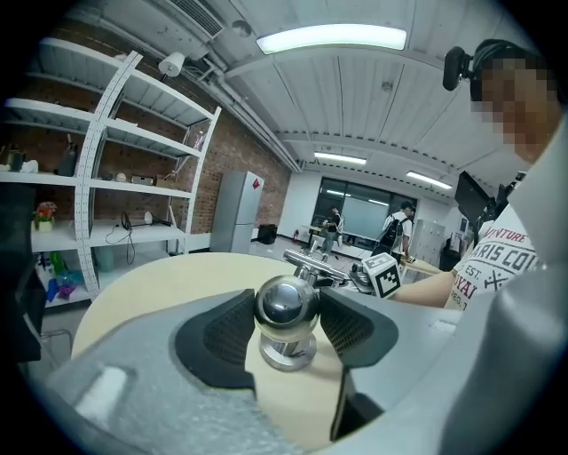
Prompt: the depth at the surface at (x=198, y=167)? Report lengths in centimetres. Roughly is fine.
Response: 111

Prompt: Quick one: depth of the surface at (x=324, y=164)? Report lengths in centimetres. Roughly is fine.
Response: 428

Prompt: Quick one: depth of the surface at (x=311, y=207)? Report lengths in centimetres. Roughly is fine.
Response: 462

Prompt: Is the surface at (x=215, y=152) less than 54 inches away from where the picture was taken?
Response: no

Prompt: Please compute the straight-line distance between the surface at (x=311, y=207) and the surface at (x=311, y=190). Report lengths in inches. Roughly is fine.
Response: 24

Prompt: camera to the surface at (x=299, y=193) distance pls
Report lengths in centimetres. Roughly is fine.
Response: 473

